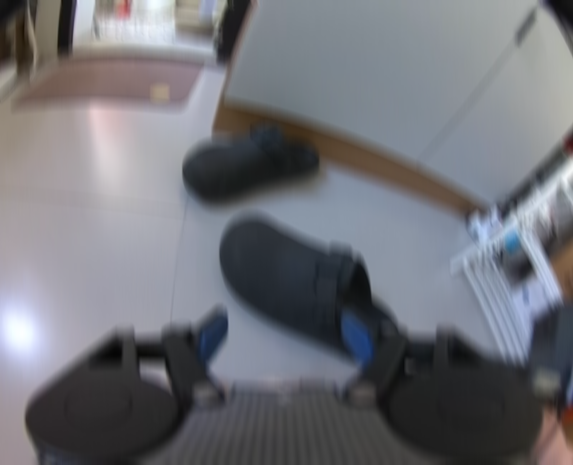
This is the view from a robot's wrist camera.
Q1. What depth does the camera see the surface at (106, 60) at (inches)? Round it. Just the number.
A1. 23

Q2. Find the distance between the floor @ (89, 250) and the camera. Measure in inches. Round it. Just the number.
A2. 12

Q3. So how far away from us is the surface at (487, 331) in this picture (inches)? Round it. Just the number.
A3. 21

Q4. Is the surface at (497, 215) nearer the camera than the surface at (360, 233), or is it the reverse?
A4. surface at (360, 233)

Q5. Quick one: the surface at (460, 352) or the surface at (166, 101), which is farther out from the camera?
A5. surface at (166, 101)

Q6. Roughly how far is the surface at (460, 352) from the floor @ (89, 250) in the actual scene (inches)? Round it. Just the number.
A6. 16

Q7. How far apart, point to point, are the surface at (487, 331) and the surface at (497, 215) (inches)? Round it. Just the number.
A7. 18

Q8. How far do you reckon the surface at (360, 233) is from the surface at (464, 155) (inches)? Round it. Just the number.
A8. 16

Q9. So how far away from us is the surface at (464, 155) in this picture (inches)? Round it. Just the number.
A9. 22

